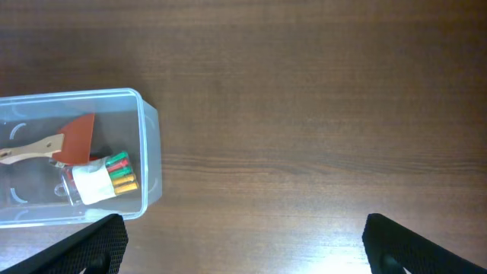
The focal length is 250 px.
With respect to the orange scraper at pixel (66, 147), what is the relative position of the container at pixel (34, 114) along the camera's left/right, up/down and forward/back axes?
A. left: 7.9 centimeters, then down: 5.9 centimeters, then forward: 2.8 centimeters B. right: 7.9 centimeters, then down: 5.9 centimeters, then forward: 2.8 centimeters C. left: 7.9 centimeters, then up: 5.9 centimeters, then forward: 2.8 centimeters D. right: 7.9 centimeters, then up: 5.9 centimeters, then forward: 2.8 centimeters
Answer: C
Can you tell me if the white label is too wide for a gripper that opens to 2.7 centimeters?
A. No B. Yes
Answer: B
